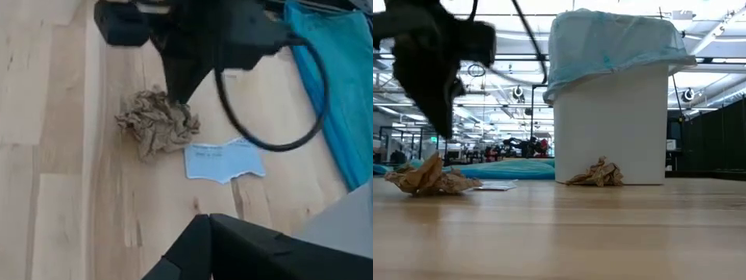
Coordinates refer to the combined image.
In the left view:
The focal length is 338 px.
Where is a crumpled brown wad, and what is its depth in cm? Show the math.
Location: (155, 123)
Edges: (138, 91), (178, 149)
Size in pixels = sqrt((178 - 138)^2 + (149 - 91)^2) = 70 px
Real size: about 9.1 cm
Distance = focal length * real size / size in pixels = 338 * 9.1 / 70 = 43.9 cm
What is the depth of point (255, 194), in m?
0.423
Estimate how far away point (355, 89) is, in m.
0.563
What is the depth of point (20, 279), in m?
0.307
